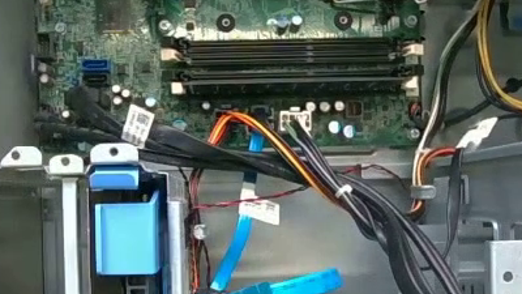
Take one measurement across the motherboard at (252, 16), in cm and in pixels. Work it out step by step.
Real span ≈ 24.4 cm
Opposite edges: (37, 16), (420, 16)
Span in the image = 420 - 37 = 383 px
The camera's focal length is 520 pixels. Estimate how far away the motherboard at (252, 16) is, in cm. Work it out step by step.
Depth = focal length · real span / span in the image = 520 · 24.4 / 383 = 33.1 cm
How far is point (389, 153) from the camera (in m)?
0.339
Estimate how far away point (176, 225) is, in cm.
20.1
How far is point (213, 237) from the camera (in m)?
0.344
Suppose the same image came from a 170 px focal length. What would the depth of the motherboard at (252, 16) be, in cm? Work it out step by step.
Depth = focal length · real span / span in the image = 170 · 24.4 / 383 = 10.8 cm
